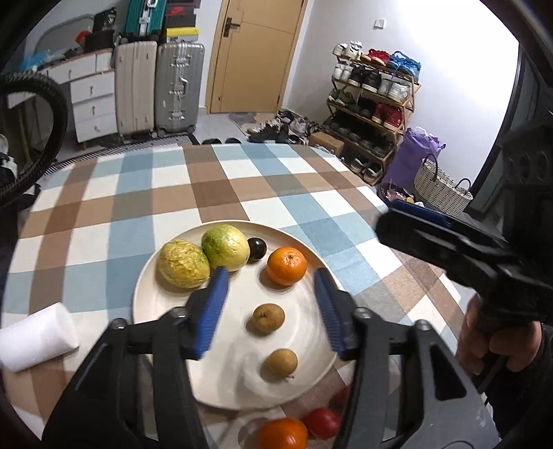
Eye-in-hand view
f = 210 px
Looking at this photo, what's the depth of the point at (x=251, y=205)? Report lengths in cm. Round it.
36 cm
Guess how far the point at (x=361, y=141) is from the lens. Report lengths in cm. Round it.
167 cm
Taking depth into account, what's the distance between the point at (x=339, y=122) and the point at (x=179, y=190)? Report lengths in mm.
1968 mm
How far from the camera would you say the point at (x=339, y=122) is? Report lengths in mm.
1891 mm
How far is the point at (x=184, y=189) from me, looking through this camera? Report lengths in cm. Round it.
36 cm
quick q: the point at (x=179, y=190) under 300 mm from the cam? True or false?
False
